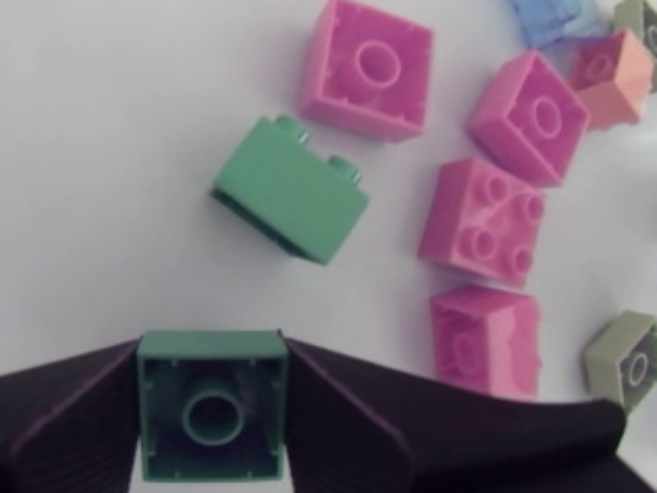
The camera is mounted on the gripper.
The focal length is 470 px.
Query: Could you tell me how far apart point (x=213, y=283) and the dark green brick at (x=213, y=414) really are? Tell me briefly.
Result: Estimated: 1.8 inches.
Query: Guess how far the dark green brick at (x=213, y=414) is from the lens. Answer in a sentence.
Result: It's roughly 3.6 inches from the lens.
Query: What's the camera's distance to point (x=292, y=127)? Tell me briefly.
Result: Somewhere near 4.1 inches.
Query: From the camera, how far is point (x=213, y=283)? Answer in a sentence.
Result: I'd estimate 5.0 inches.
Query: At what distance from the camera does point (x=38, y=283) appear? Answer in a sentence.
Result: Point (x=38, y=283) sits about 4.5 inches away.
Query: Which is more close to camera, point (x=431, y=55) or point (x=591, y=296)? Answer in a sentence.
Result: That would be point (x=431, y=55).
